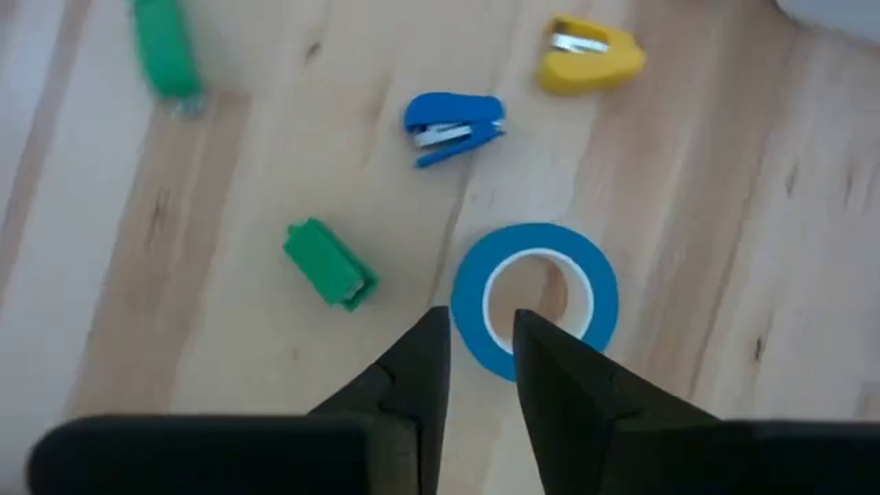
**Question:** To crop this photo so the small blue stapler at pixel (457,124) stays in but the small yellow stapler at pixel (593,50) is cut off, which side should I trim from, left or right?
**Answer:** right

**Question:** If a banner gradually covered the image from the top down, which of the small yellow stapler at pixel (593,50) or the blue tape roll at pixel (535,299) would be hidden first?
**Answer:** the small yellow stapler

**Question:** Suppose a toss meant for the small green stapler at pixel (330,264) hit the blue tape roll at pixel (535,299) instead. Did it go wide to the left or right of the target, as seen by the camera?
**Answer:** right

**Question:** Suppose the image were accidentally flipped top-to-bottom. On which side of centre would the small yellow stapler at pixel (593,50) then be, left or right?
**Answer:** right

**Question:** After applying np.flipud to the image, which would appear higher, the small yellow stapler at pixel (593,50) or the small green stapler at pixel (330,264)?
**Answer:** the small green stapler

**Question:** Suppose the image is mirrored top-to-bottom; is the small blue stapler at pixel (457,124) then positioned higher in it than the blue tape roll at pixel (535,299)?
**Answer:** no

